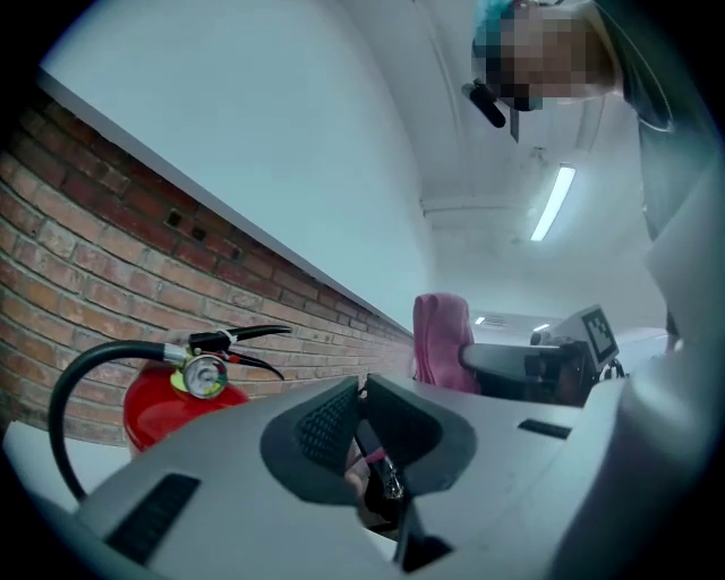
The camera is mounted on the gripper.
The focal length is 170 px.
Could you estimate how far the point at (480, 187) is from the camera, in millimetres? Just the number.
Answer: 1714
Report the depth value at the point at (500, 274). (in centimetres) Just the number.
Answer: 265.9
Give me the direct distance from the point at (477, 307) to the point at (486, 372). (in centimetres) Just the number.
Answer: 357.3
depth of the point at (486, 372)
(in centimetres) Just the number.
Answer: 12.7
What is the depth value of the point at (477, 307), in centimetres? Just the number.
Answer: 295.5
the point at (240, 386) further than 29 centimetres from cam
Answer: Yes
